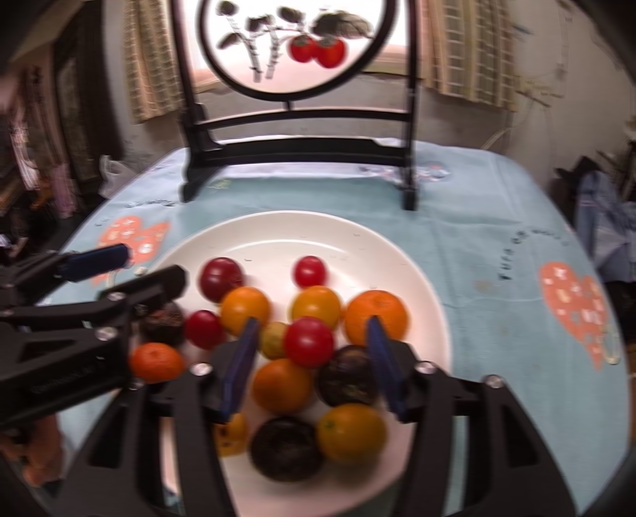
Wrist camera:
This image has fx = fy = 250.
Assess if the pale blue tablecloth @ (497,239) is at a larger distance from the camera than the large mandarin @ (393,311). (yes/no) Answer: Yes
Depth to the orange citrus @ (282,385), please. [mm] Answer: The distance from the camera to the orange citrus @ (282,385) comes out to 123 millimeters.
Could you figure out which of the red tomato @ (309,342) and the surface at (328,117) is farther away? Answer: Between the red tomato @ (309,342) and the surface at (328,117), the more distant from the lens is the surface at (328,117).
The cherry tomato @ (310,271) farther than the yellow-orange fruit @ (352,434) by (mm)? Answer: Behind the yellow-orange fruit @ (352,434), at a greater camera distance, sits the cherry tomato @ (310,271), by 100 millimeters.
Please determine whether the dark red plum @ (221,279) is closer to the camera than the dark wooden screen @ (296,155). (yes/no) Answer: Yes
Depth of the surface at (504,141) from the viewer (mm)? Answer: The estimated depth of the surface at (504,141) from the camera is 658 millimeters.
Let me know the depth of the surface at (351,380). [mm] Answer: Seen from the camera, the surface at (351,380) lies at a depth of 124 millimeters.
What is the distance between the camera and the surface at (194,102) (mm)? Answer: The surface at (194,102) is at a depth of 305 millimeters.
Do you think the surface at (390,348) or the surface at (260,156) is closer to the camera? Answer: Of the surface at (390,348) and the surface at (260,156), the camera is closer to the surface at (390,348).
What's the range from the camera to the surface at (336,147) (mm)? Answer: Along the camera's viewing axis, the surface at (336,147) is 330 millimeters out.
